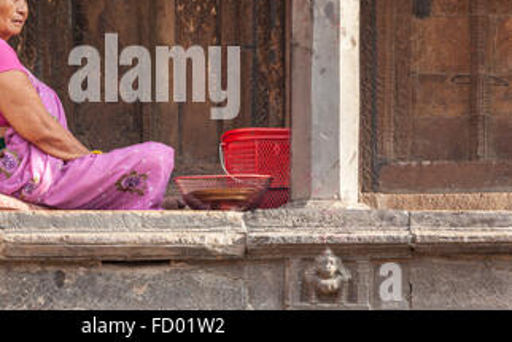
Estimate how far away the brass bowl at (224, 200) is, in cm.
1504.0
